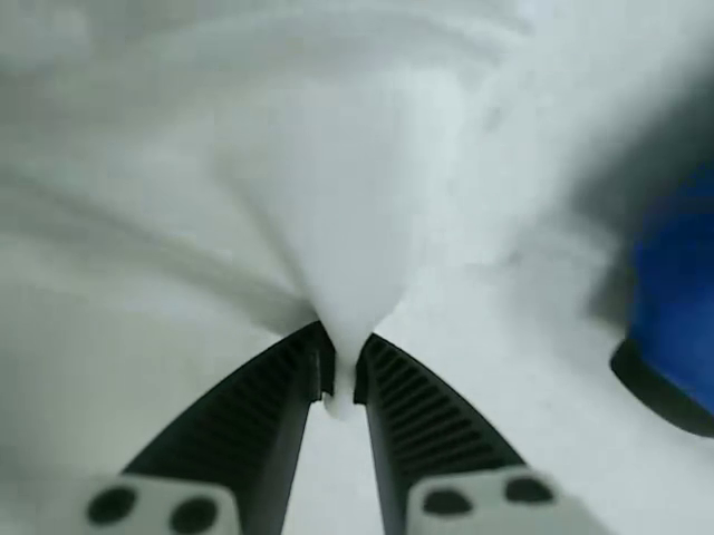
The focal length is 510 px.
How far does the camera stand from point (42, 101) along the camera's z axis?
0.116 metres

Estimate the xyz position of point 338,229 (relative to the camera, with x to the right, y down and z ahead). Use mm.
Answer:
(-3, -8, 122)

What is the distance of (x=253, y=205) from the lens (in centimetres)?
12.3

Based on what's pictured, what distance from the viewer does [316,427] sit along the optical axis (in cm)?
16.2

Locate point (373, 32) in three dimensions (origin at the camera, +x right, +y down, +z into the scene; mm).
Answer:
(4, -46, 103)

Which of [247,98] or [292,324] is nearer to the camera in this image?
[247,98]

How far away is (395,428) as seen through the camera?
0.314ft

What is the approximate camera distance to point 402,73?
0.107 metres

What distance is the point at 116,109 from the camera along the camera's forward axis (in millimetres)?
115

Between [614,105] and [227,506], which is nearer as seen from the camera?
[227,506]

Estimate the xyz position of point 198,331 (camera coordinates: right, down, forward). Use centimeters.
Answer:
(-4.4, 2.0, 14.7)

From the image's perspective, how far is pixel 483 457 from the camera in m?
0.087

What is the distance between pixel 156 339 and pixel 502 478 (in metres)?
0.108

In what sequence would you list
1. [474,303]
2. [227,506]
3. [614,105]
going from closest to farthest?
[227,506]
[614,105]
[474,303]

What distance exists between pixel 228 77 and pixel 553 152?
7.3 cm

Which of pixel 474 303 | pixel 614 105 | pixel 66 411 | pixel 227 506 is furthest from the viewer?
pixel 66 411

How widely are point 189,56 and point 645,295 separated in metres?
0.107

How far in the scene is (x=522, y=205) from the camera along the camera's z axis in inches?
4.71

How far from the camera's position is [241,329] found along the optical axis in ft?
0.477

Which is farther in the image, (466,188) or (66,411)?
(66,411)

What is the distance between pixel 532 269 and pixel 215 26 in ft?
0.302

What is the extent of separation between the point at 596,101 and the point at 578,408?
0.089 metres

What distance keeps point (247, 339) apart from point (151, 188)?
0.163 feet
